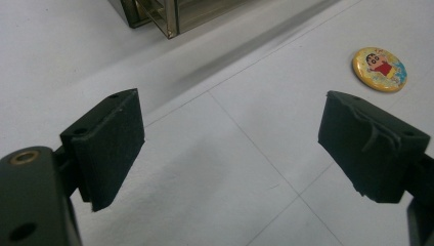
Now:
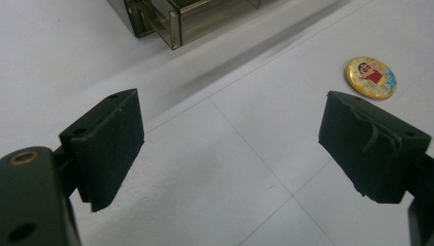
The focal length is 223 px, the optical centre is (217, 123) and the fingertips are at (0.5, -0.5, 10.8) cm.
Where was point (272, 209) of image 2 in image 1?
[278, 210]
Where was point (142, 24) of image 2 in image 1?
[137, 13]
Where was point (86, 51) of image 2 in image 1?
[77, 43]
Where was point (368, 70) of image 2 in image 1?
[377, 62]
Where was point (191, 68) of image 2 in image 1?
[190, 59]
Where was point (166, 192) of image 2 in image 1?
[163, 192]
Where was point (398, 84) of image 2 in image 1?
[409, 76]
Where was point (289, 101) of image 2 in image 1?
[293, 95]
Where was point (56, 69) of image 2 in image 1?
[44, 61]
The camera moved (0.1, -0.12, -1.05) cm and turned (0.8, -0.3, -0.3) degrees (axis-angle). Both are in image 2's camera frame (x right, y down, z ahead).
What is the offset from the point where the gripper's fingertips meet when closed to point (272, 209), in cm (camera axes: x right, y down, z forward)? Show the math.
Match in image 1: (278, 210)
Lens distortion: small
Corrected for the turn = (278, 210) rotated by (-0.8, 0.3, 0.3) degrees = (279, 214)
Disparity in x = 279 - 272 = 7 px, too small to triangulate
Estimated depth ≈ 13.8 cm
Right of the camera = (x - centre x) · depth / focal length = (272 - 217) · 13.8 / 223 = 3.4 cm
Down from the camera = (y - centre y) · depth / focal length = (209 - 123) · 13.8 / 223 = 5.3 cm
Offset = (right, down, depth) - fingertips = (3.4, 5.3, 13.8) - (0.5, -0.5, 10.8) = (2.9, 5.8, 3.0) cm
Between the fingers? no
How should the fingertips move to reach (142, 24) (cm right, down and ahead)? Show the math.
Match in image 1: (137, 13)
Lens distortion: small
Corrected for the turn = (137, 13) rotated by (-0.8, 0.3, 0.3) degrees = (139, 17)
Disparity in y = 17 - 24 = -7 px, too small to triangulate
Estimated depth ≈ 18.6 cm
Right of the camera = (x - centre x) · depth / focal length = (142 - 217) · 18.6 / 223 = -6.3 cm
Down from the camera = (y - centre y) · depth / focal length = (24 - 123) · 18.6 / 223 = -8.3 cm
Offset = (right, down, depth) - fingertips = (-6.3, -8.3, 18.6) - (0.5, -0.5, 10.8) = (-6.8, -7.8, 7.8) cm
Between the fingers? no
